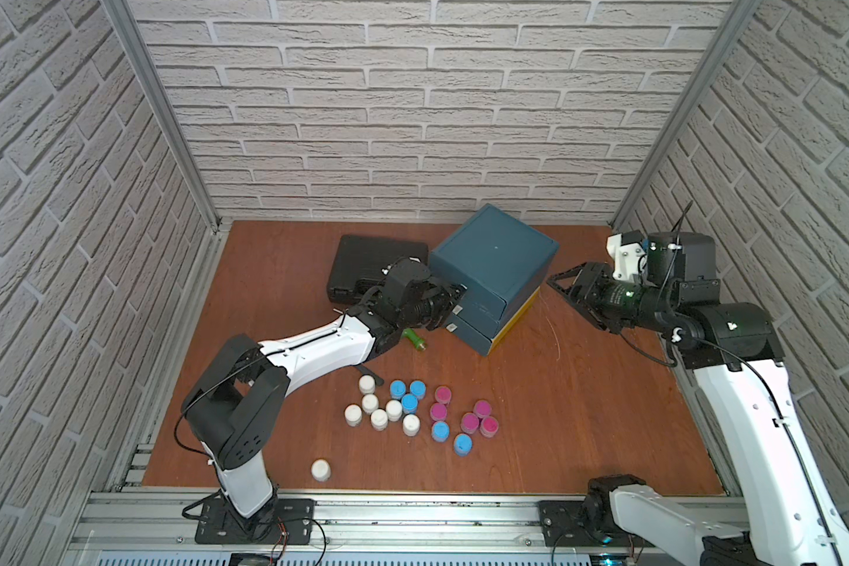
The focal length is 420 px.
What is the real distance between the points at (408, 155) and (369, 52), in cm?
27.8
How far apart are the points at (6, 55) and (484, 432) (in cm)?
98.7
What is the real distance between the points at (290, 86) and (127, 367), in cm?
69.7
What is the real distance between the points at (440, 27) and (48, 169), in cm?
74.2
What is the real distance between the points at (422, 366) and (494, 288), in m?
0.27
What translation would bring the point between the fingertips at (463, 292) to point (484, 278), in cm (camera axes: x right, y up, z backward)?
4.0, 2.9, 1.8
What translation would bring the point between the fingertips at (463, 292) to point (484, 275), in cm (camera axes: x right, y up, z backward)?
4.2, 3.3, 0.8
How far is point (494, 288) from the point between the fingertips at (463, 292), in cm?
6.8
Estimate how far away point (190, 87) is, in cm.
95.1
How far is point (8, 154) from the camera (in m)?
0.59
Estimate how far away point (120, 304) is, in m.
0.85
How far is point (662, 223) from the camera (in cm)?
107.0
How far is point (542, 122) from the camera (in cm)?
102.5
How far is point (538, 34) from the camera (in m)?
0.87
